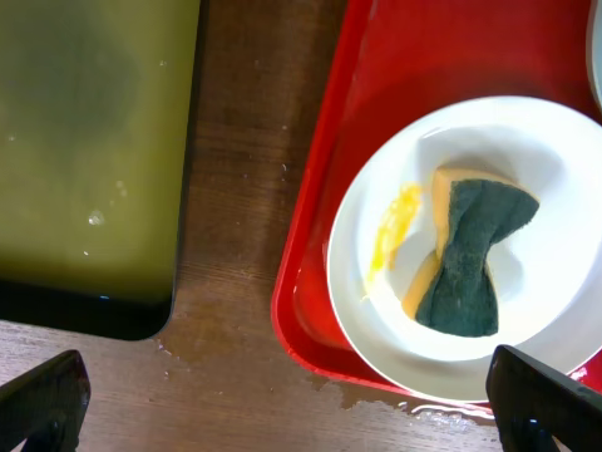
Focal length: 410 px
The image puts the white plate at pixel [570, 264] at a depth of 26 centimetres.
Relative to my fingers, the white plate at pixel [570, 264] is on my right.
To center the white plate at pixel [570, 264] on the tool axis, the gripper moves 18 centimetres to the right and 6 centimetres down.
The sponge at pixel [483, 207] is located 17 centimetres from the end effector's fingertips.
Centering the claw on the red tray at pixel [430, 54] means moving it 8 centimetres to the right and 6 centimetres up.
